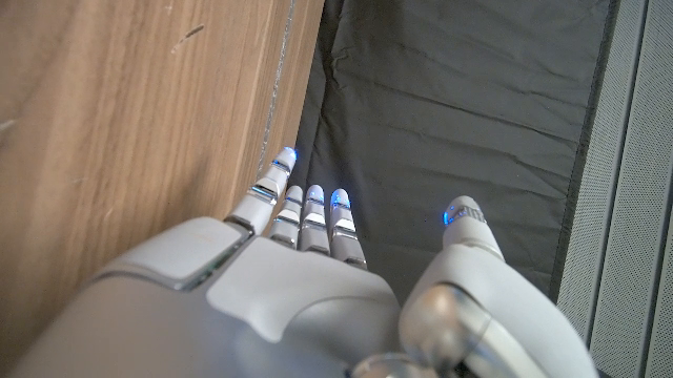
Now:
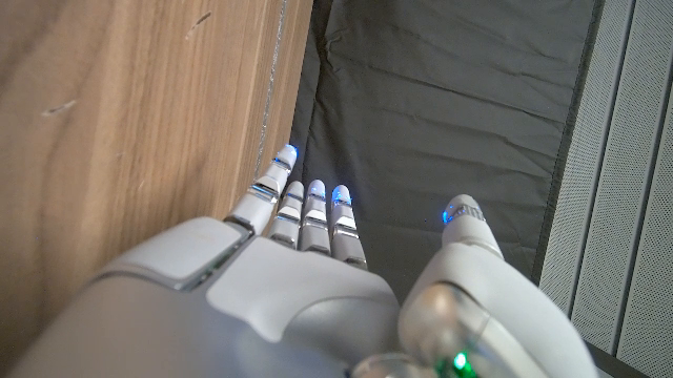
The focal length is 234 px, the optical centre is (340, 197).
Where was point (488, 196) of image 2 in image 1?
[498, 217]
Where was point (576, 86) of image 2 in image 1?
[589, 105]
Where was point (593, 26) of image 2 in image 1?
[605, 46]
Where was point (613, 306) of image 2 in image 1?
[636, 337]
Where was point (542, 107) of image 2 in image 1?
[553, 126]
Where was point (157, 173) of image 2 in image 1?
[130, 198]
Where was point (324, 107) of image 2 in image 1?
[329, 123]
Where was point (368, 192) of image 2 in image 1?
[372, 210]
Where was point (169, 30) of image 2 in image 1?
[151, 43]
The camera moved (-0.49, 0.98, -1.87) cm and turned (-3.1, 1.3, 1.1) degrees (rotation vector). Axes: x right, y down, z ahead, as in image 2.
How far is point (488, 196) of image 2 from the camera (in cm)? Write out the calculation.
Same point in image 1: (498, 217)
Lens distortion: small
Without the rotation = (498, 217) rotated by (3.1, -1.3, -1.1) degrees = (490, 201)
Shift in y = 201 - 196 = 5 px, too small to triangulate
Depth ~ 68.6 cm
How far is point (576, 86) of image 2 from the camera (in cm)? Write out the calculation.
Same point in image 1: (589, 105)
Lens distortion: small, but non-square pixels can throw off triangulation
Depth ~ 69.6 cm
